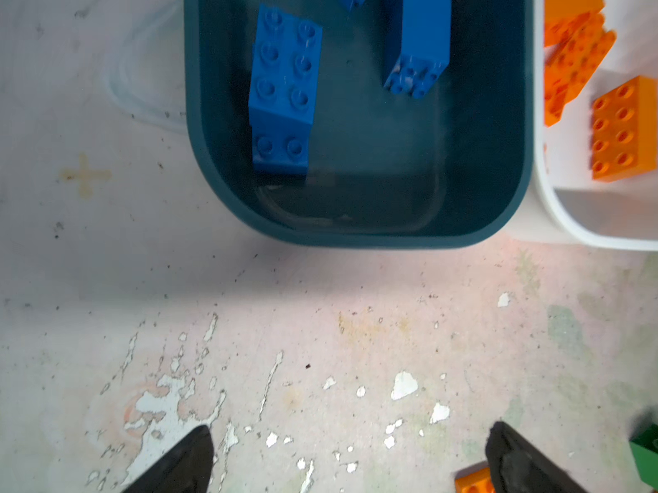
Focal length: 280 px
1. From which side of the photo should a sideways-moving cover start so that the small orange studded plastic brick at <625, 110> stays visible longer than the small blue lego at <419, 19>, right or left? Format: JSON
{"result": "left"}
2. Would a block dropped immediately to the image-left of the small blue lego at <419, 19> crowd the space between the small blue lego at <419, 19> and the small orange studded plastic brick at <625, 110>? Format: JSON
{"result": "no"}
